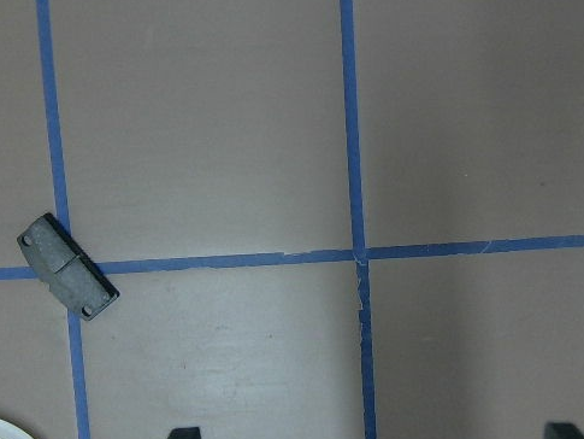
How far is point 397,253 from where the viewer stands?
1.487 ft

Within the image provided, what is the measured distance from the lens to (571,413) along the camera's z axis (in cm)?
45.2

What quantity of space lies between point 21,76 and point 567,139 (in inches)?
17.40

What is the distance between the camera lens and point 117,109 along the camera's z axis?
0.46m

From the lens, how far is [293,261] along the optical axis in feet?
1.50

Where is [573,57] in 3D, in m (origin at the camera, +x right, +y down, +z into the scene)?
(0.225, -0.130, 0.438)

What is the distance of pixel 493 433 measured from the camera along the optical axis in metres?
0.46

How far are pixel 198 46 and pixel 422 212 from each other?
22.3 centimetres

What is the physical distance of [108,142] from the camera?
46.2 centimetres

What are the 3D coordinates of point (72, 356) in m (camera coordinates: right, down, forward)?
(-0.182, 0.114, 0.472)

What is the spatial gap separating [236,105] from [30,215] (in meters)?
0.19

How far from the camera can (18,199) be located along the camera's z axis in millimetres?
468

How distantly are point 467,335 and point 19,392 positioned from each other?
14.83 inches

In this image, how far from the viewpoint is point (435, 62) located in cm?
44.4

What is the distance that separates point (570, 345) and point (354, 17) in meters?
0.32

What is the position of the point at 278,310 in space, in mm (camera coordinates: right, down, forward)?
(-11, 75, 461)

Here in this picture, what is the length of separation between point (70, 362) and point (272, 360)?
6.62 inches

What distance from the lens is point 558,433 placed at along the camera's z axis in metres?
0.13
